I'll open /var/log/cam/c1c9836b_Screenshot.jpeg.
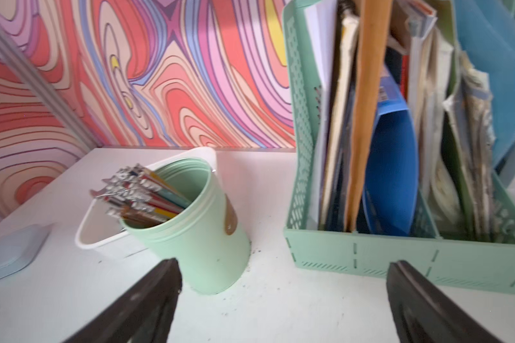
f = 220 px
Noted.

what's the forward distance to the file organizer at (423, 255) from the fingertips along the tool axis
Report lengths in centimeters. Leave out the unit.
9.7
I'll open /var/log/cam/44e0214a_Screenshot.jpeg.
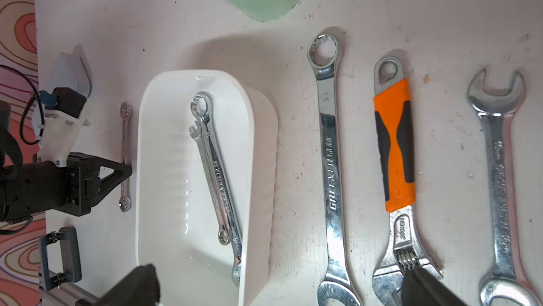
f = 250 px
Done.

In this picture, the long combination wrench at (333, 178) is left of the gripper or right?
right
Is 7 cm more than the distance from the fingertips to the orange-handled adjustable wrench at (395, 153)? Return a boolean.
false
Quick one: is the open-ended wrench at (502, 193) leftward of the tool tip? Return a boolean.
false
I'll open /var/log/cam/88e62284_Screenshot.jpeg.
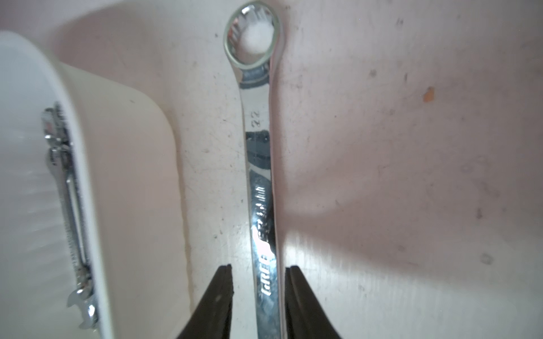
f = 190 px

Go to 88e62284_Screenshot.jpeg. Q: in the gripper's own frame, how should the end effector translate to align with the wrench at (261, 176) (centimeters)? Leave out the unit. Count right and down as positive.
(-0.3, -3.2)
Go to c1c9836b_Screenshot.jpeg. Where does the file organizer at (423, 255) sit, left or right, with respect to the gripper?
right
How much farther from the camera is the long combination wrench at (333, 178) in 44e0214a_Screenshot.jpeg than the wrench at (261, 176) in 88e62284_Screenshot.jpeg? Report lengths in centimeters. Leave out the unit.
13.0
